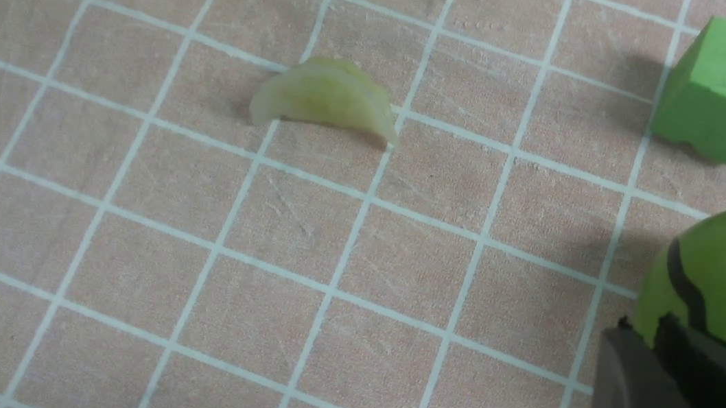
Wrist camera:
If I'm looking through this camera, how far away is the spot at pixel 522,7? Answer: 27.7 cm.
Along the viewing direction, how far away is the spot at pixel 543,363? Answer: 23.4 cm.
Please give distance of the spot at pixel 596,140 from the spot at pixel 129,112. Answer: 19.8 cm.
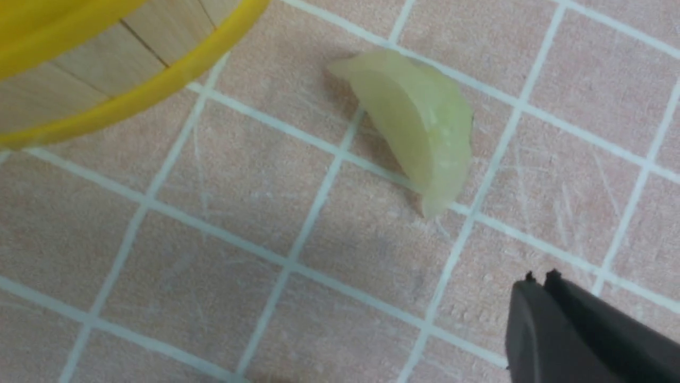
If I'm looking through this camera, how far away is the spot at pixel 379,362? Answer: 16.1 cm.
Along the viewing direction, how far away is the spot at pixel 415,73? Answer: 16.5 cm.
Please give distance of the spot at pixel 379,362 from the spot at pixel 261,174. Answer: 7.4 cm.
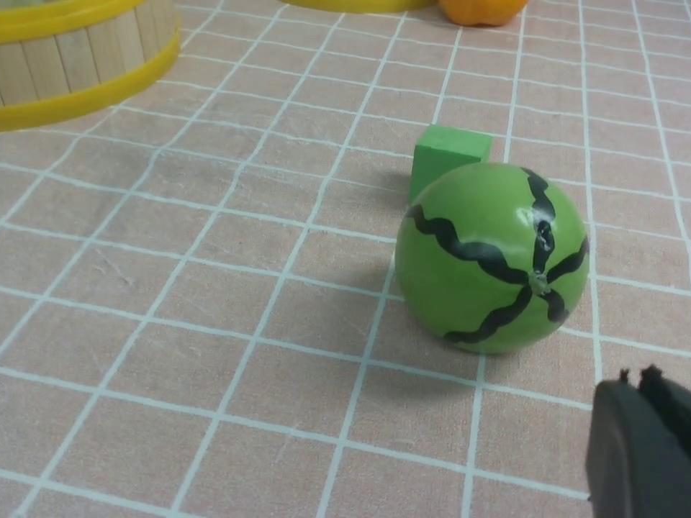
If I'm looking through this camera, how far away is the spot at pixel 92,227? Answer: 33.6 cm.
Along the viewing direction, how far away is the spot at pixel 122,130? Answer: 40.5 cm.
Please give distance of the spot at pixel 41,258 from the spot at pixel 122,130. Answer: 11.7 cm.
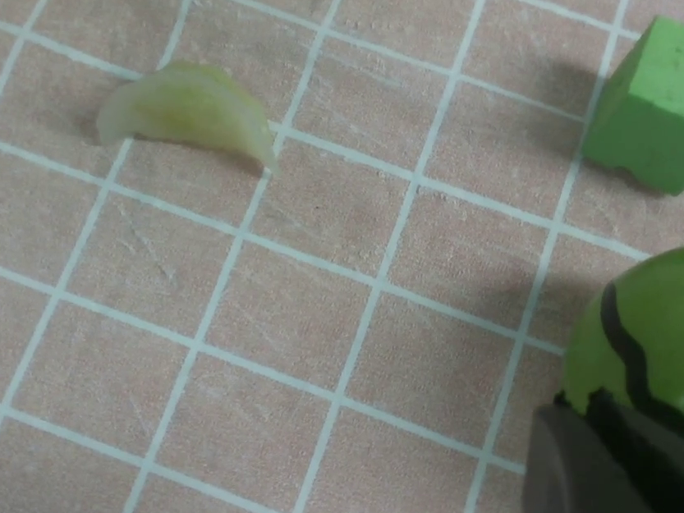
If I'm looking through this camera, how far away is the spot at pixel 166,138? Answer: 25.7 cm.
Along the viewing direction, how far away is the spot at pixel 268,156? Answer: 25.7 cm.
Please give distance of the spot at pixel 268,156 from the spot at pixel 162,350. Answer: 7.5 cm.
